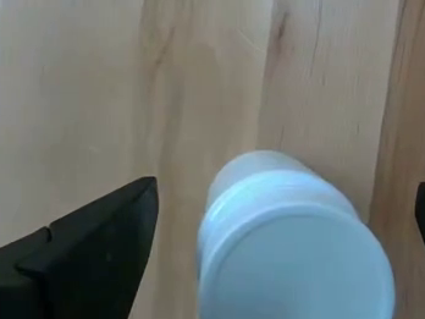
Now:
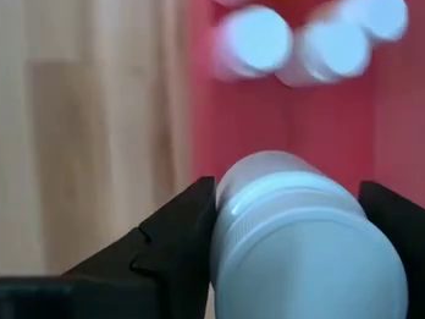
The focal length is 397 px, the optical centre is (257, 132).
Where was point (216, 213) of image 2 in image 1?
on the gripper
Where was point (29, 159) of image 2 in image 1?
[372, 150]
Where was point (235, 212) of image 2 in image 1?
moved
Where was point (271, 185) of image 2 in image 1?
moved
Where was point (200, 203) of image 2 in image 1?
on the gripper
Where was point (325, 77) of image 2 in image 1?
out of view
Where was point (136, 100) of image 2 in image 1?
out of view
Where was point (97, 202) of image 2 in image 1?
out of view
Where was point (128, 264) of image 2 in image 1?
on the gripper
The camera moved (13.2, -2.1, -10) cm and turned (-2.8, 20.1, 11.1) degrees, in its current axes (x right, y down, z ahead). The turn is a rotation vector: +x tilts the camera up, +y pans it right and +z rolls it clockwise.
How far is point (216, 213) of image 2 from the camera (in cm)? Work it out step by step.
In image 1: it moves with the camera, so can't triangulate
Depth ≈ 9.6 cm
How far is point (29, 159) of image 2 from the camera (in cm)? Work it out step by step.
In image 1: (372, 150)
Lens distortion: small
With the camera's turn undone = (372, 150) rotated by (2.8, -20.1, -11.1) degrees = (230, 122)
Disparity in x = 230 − 29 = 201 px
Pixels from centre = 230 − 257 = -27 px
Depth = (focal length × move right − pixels from centre × move ahead) / disparity = (397 × 13.2 − (-27) × (-10)) / 201 = (5240.4 − 270) / 201 = 4970.4 / 201 = 24.7 cm
